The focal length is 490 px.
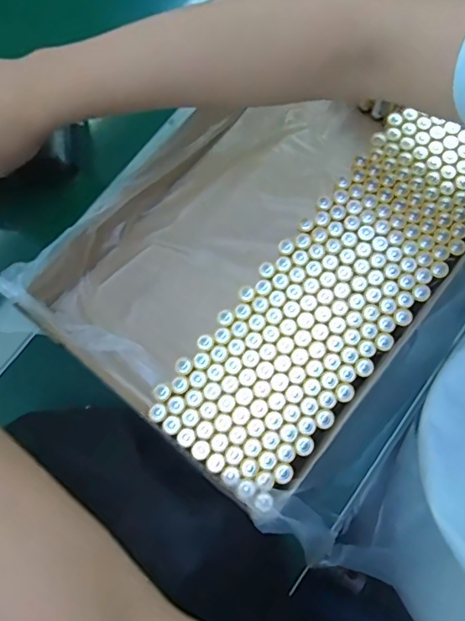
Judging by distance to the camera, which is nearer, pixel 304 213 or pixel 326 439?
pixel 326 439

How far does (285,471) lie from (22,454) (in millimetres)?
170

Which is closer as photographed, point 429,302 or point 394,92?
point 394,92

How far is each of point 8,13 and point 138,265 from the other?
2.461 feet

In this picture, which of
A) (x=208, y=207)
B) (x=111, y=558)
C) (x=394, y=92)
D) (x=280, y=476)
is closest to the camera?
(x=111, y=558)

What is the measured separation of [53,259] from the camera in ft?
1.326

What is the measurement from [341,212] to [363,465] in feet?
0.676

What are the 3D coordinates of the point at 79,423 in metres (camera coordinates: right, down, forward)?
(-0.118, 0.089, 0.409)

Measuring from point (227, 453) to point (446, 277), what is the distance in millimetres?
213

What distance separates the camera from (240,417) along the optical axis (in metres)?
0.368

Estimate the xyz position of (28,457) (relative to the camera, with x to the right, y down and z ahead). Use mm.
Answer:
(-117, 86, 307)

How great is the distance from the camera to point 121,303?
1.452 feet

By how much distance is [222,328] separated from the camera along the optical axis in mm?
382

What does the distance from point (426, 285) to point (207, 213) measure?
206 mm

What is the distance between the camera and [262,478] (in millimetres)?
356

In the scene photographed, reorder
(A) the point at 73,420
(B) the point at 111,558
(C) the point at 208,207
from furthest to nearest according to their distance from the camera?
(C) the point at 208,207, (A) the point at 73,420, (B) the point at 111,558

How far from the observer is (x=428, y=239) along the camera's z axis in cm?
37.8

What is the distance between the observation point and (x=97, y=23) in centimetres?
100.1

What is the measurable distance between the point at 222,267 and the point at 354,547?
0.856 feet

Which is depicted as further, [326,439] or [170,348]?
[170,348]

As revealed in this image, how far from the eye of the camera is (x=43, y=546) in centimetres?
26.4

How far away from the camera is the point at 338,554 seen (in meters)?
0.408

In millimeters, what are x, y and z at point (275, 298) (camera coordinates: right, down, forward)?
(35, -9, 382)
